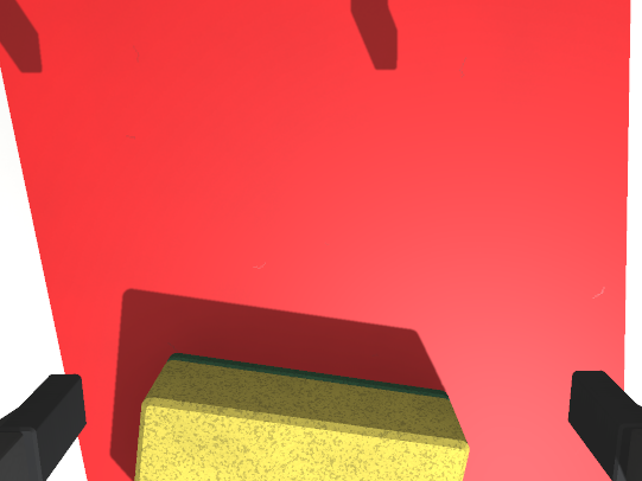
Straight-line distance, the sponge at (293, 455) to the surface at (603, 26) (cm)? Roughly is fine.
18 centimeters
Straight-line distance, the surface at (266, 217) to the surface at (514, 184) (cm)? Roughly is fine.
9 centimeters
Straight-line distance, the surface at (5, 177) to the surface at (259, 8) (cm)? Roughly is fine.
11 centimeters
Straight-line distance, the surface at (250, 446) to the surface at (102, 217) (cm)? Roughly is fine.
10 centimeters
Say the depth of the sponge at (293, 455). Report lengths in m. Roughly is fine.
0.21 meters
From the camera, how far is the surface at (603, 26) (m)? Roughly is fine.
0.22 meters
